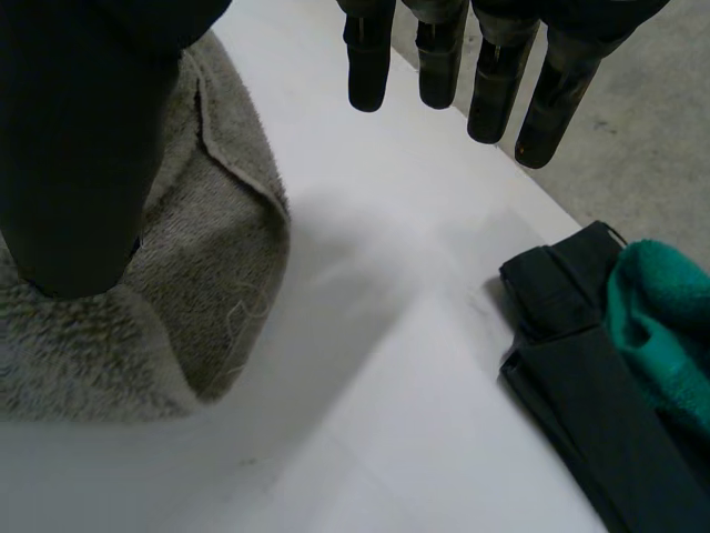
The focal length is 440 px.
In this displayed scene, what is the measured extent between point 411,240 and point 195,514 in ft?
0.704

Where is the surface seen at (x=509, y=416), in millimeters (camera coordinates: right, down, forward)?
(90, 87, 246)

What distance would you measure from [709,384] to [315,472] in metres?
0.200

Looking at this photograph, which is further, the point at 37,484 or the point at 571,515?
the point at 571,515

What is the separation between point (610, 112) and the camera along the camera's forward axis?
54.4 cm

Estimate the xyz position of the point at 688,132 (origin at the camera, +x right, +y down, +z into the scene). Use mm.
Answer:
(403, -156, 517)

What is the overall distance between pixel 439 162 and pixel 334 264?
234mm

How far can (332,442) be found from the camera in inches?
6.86

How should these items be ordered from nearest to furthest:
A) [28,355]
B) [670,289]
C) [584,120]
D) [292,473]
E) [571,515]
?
[28,355], [292,473], [571,515], [670,289], [584,120]

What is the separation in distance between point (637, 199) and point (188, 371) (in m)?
0.613

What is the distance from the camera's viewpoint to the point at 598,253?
369mm

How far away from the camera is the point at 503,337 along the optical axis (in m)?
0.295

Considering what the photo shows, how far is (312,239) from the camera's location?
0.801 feet

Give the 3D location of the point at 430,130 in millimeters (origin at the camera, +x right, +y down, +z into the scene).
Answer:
(87, -145, 479)

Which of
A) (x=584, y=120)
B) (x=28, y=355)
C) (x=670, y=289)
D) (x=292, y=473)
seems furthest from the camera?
(x=584, y=120)

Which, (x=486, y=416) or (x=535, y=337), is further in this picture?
(x=535, y=337)

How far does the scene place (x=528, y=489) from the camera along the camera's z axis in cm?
21.9

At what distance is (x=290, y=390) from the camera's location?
17.8cm

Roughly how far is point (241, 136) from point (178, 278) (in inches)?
3.93

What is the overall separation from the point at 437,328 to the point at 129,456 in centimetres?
17.6

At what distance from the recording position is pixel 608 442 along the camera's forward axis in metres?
0.222

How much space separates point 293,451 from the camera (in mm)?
163

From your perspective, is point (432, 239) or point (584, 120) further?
point (584, 120)
